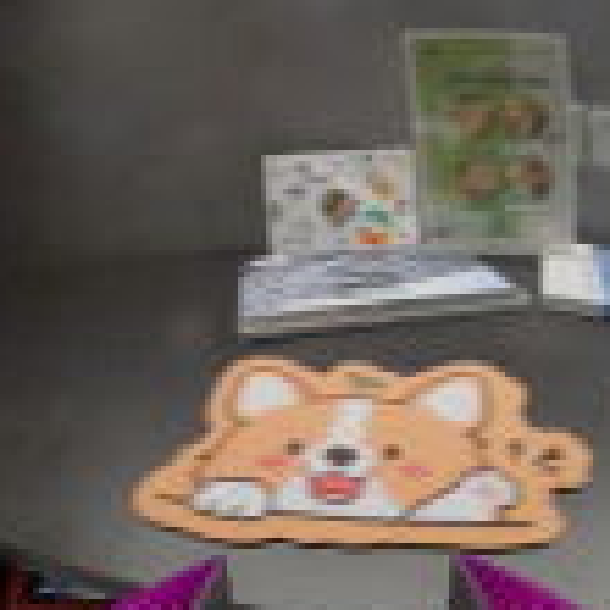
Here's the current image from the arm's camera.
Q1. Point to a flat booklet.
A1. 374,296

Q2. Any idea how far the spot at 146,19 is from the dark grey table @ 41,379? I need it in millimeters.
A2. 589

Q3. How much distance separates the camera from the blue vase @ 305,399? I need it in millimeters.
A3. No blue vase in this image

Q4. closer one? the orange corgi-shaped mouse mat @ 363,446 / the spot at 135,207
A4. orange corgi-shaped mouse mat @ 363,446

